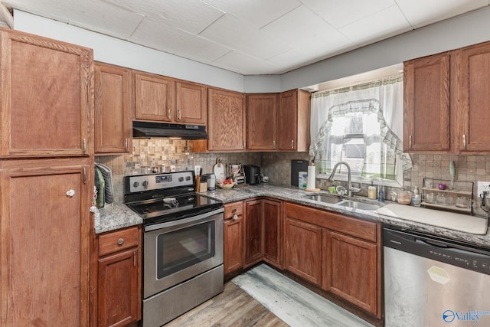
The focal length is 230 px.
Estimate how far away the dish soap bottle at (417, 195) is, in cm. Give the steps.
Opposite edges: (417, 186), (415, 206)
Real span ≈ 18.8 cm
Span in pixels = √((417 - 415)² + (206 - 186)²) = 20 px
Depth = focal length × real span / span in pixels = 230 × 18.8 / 20 = 216.2 cm
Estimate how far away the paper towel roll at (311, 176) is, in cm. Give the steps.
Opposite edges: (312, 165), (310, 191)
Real span ≈ 33.0 cm
Span in pixels = √((312 - 310)² + (191 - 165)²) = 26 px
Depth = focal length × real span / span in pixels = 230 × 33.0 / 26 = 291.9 cm
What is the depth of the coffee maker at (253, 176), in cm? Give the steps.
Opposite edges: (251, 164), (251, 185)
Real span ≈ 30.8 cm
Span in pixels = 185 - 164 = 21 px
Depth = focal length × real span / span in pixels = 230 × 30.8 / 21 = 337.3 cm
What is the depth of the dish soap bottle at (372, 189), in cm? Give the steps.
Opposite edges: (372, 180), (372, 199)
Real span ≈ 20.5 cm
Span in pixels = 199 - 180 = 19 px
Depth = focal length × real span / span in pixels = 230 × 20.5 / 19 = 248.2 cm
